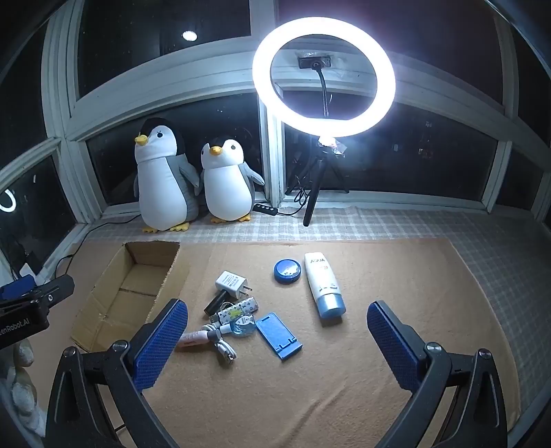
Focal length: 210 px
Determine whether the surface at (139,301) is positioned at a distance of less than 51 centimetres from the camera. Reply YES or NO. -> YES
Is it the case that the surface at (111,321) lies farther from the camera than the surface at (205,234)? Reply YES or NO. -> NO
The surface at (122,265) vs the surface at (395,354), which is nearer the lens? -> the surface at (395,354)
How much distance separates the camera from the surface at (393,258)? -> 40.7 centimetres
Find the distance between the surface at (338,200) and the camera. -> 58.9 centimetres
Please determine how far apart the surface at (139,301) and the surface at (205,234) are. -> 23.0 centimetres
